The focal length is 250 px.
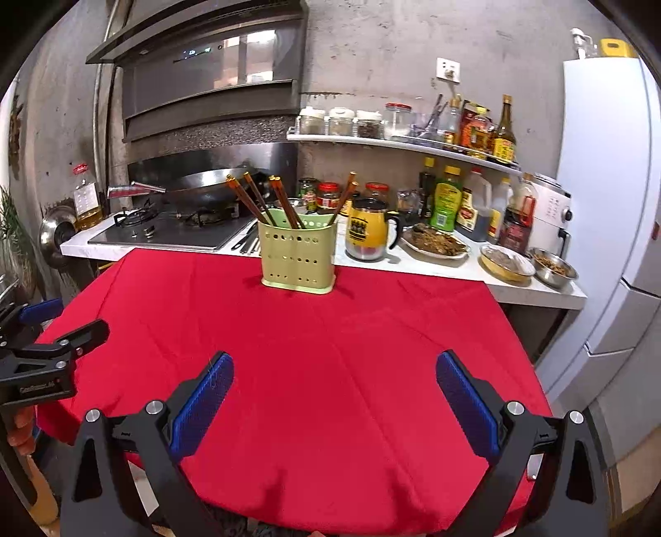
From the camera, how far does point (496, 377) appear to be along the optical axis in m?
0.312

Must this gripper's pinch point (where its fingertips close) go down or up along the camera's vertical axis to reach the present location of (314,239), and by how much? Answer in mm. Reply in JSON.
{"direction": "up", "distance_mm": 107}

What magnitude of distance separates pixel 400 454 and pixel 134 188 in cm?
83.3

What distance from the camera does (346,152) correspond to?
81.9cm

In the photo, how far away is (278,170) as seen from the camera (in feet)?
2.869

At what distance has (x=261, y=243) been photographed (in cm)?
45.0

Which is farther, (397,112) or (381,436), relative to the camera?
(397,112)

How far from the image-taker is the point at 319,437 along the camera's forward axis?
9.68 inches

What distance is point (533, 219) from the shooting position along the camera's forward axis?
0.623 m

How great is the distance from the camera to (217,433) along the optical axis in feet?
0.762

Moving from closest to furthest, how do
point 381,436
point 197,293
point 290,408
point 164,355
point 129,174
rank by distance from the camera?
point 381,436, point 290,408, point 164,355, point 197,293, point 129,174

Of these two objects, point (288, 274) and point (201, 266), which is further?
point (201, 266)

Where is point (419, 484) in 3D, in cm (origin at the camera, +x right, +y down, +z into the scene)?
(9.1, 21.3, 19.4)

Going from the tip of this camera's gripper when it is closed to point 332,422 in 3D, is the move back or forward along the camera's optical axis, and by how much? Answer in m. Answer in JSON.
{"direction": "forward", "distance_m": 0.135}

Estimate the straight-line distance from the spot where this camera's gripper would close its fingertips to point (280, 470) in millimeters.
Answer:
186

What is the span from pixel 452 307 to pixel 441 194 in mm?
514

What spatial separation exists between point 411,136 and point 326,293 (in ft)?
1.851

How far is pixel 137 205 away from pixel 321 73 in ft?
3.556

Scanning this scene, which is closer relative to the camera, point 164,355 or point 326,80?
point 164,355

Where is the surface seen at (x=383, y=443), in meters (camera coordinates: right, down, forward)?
(0.056, 0.181, 0.242)

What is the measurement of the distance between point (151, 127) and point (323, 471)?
4.278ft

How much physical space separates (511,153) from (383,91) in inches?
19.00

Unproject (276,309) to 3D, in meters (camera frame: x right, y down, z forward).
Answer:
(-0.099, 0.047, 0.432)

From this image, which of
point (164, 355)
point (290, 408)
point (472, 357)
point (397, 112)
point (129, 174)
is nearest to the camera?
point (290, 408)

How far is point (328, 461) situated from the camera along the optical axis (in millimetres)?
221

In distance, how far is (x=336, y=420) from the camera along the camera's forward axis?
26.6 centimetres

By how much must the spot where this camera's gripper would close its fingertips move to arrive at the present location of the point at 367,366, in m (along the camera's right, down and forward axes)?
(0.046, 0.081, 0.209)
